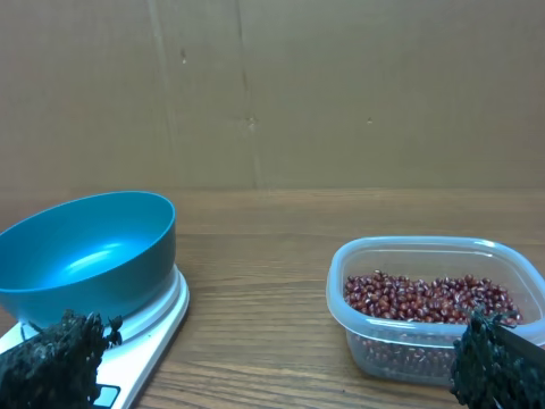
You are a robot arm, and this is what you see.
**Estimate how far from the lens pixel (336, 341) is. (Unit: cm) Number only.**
32.9

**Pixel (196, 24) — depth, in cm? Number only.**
56.8

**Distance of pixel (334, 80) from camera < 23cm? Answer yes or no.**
No.

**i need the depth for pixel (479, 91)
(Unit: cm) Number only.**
52.4

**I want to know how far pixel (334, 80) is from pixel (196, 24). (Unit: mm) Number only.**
228

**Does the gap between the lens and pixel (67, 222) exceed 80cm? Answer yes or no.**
No.

